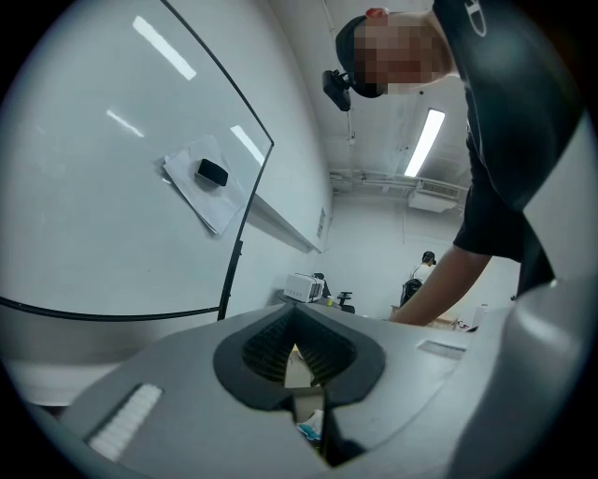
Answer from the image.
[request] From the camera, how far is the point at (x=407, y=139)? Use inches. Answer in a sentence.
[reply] The camera is separated from the point at (x=407, y=139) by 65.7 inches.
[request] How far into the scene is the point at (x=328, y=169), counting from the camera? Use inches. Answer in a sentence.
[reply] The camera is separated from the point at (x=328, y=169) by 108.3 inches.
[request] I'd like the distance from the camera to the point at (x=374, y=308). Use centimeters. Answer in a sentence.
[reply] Relative to the camera, the point at (x=374, y=308) sits at a depth of 268.1 centimeters.
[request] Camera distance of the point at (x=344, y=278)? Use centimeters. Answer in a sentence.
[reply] The point at (x=344, y=278) appears at a camera distance of 306.1 centimeters.
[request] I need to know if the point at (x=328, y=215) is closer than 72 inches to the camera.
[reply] no
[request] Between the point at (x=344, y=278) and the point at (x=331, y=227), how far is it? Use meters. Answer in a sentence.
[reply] From the point at (x=331, y=227) to the point at (x=344, y=278) it is 1.263 meters.
